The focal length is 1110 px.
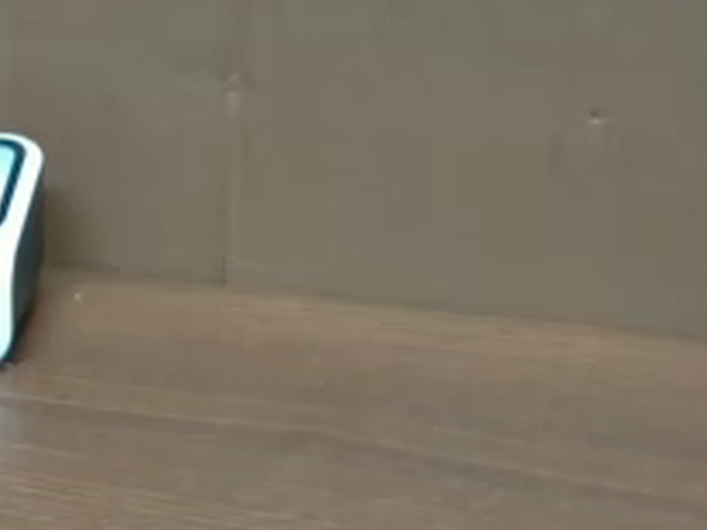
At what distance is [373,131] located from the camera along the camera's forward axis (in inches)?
23.75

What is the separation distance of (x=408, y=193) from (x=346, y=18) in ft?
0.32

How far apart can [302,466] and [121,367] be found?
0.12 metres

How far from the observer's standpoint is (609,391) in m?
0.56

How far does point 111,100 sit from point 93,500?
0.871 ft

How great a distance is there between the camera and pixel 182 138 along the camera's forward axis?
0.62 meters

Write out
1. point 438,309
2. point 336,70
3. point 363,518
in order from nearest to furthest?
point 363,518 < point 336,70 < point 438,309

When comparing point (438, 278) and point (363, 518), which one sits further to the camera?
point (438, 278)

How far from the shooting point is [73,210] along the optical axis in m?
0.65

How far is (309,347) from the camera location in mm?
582

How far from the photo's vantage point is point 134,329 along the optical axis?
1.924 ft

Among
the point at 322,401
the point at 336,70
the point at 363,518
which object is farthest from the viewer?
the point at 336,70

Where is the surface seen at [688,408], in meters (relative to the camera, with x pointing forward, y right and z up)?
(0.546, 0.156, -0.069)

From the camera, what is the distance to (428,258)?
0.62 meters

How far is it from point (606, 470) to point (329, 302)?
203 mm

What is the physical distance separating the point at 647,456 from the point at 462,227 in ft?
0.55

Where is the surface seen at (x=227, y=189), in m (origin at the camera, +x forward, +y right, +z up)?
(0.629, -0.073, 0.042)

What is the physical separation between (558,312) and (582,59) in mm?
137

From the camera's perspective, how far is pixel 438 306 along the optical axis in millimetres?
634

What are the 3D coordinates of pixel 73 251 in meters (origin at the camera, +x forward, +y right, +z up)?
(0.660, -0.171, 0.008)

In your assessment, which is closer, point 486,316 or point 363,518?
point 363,518

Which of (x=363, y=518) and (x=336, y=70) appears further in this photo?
(x=336, y=70)

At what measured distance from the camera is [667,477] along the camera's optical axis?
48.8cm
